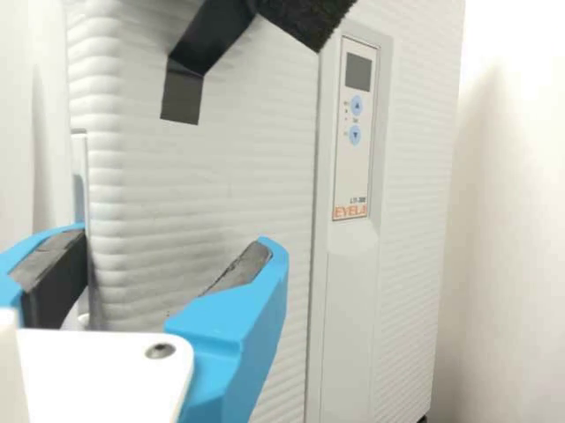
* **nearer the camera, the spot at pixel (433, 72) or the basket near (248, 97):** basket not visible
* **Euclidean the spot at pixel (376, 272)–the narrow pale recessed strip near (79, 181):** 4.7 inches
